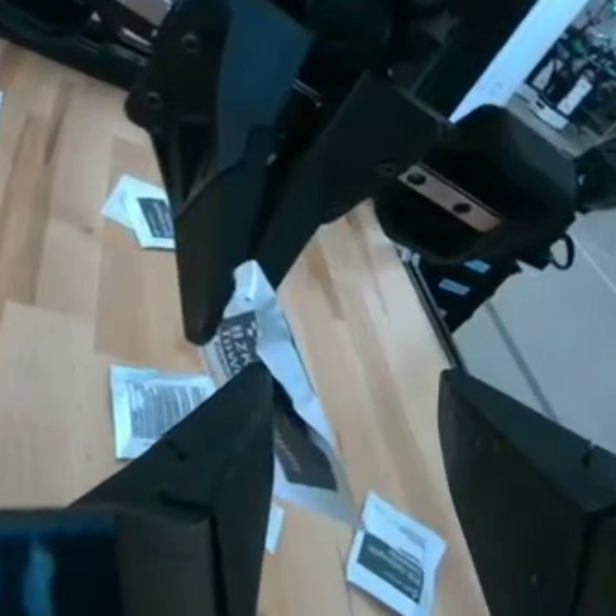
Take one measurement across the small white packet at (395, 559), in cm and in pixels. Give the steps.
Real size ≈ 4.8 cm
Edge pixels: (356, 534), (435, 584)
Size in pixels = √((435 − 356)² + (584 − 534)²) = 93 px
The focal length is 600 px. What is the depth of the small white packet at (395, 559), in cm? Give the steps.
Distance from the camera = focal length × real size / size in pixels = 600 × 4.8 / 93 = 31.0 cm
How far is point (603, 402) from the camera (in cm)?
237.4
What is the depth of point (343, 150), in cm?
15.4
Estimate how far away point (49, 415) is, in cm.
25.6
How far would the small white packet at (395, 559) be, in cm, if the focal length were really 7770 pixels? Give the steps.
Distance from the camera = focal length × real size / size in pixels = 7770 × 4.8 / 93 = 401.0 cm
